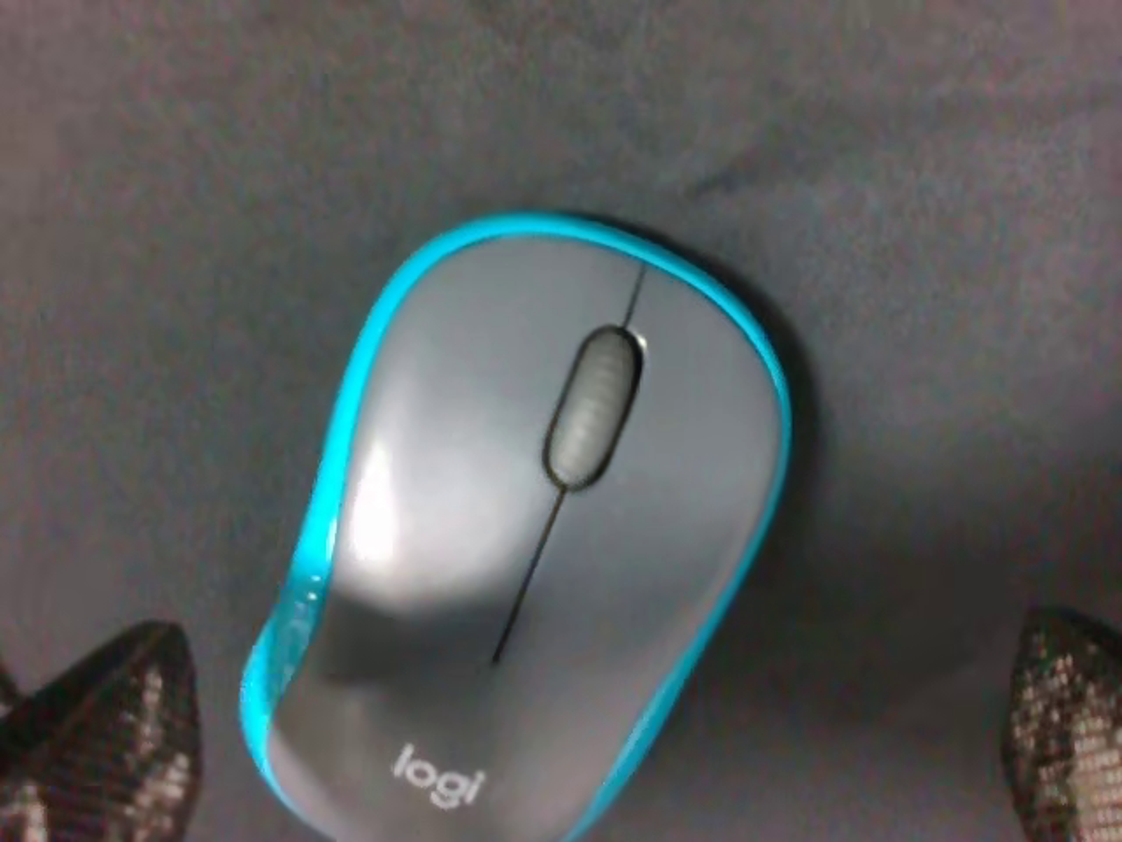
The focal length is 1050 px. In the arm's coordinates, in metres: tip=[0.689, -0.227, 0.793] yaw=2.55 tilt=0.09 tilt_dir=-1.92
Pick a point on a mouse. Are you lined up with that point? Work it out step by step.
Mouse: at (551, 478)
Spot straight below the gripper: (596, 637)
Gap right in the image ~ -0.005 m
Gap up in the image ~ 0.021 m
Image right, in the arm's axes = (cos(yaw), sin(yaw)) = (cos(2.55), sin(2.55)) = (-0.830, 0.558)
Image up, in the arm's axes = (-sin(yaw), cos(yaw)) = (-0.558, -0.830)
Move = gap right * image right + gap up * image up = -0.005 * (-0.830, 0.558) + 0.021 * (-0.558, -0.830) = (-0.008, -0.020) m
Target = tip + move = (0.689, -0.227) + (-0.008, -0.020) = (0.681, -0.247) m
Length of the move = sqrt((-0.008)**2 + (-0.020)**2) = 0.022 m
Lined up (within 0.02 m)? 0.022 >= 0.02, so no
